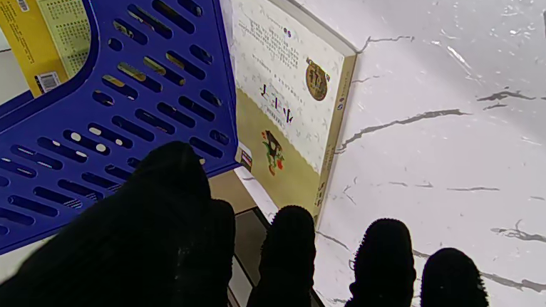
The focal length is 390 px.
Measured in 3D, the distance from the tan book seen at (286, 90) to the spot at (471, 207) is 0.170 m.
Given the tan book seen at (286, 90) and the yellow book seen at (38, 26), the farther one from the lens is the yellow book.
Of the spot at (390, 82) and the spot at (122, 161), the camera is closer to the spot at (390, 82).
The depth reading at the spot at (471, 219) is 0.206 m.
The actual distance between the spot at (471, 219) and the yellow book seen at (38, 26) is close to 0.485 m.
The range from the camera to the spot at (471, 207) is 0.204 m.
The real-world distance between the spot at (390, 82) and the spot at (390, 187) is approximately 0.069 m.
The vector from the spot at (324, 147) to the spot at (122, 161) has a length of 0.230 m.
